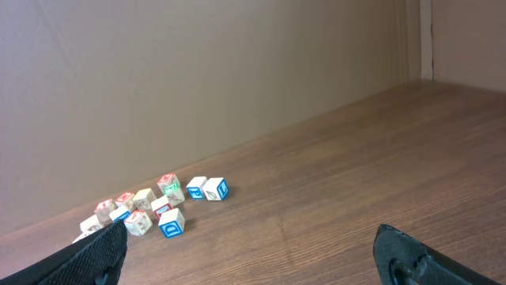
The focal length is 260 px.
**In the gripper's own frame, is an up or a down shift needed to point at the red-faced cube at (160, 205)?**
Shift down.

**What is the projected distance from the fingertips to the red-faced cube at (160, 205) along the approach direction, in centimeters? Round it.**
Around 29 cm forward.

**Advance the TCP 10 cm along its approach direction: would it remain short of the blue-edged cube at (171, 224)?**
yep

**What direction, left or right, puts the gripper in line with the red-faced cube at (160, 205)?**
Left for the red-faced cube at (160, 205).

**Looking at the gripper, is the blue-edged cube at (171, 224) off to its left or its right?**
Left, no doubt.

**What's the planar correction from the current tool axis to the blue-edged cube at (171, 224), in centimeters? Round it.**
Go 13 cm left and 21 cm down.

